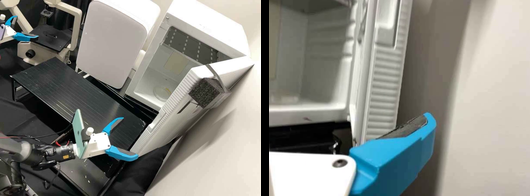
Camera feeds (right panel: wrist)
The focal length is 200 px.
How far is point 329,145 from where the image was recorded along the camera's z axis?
1.377 ft

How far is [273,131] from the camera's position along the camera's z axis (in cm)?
37.4

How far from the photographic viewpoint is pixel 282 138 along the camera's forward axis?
38.5 cm

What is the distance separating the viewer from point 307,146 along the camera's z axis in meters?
0.399

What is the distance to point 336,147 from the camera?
423 millimetres
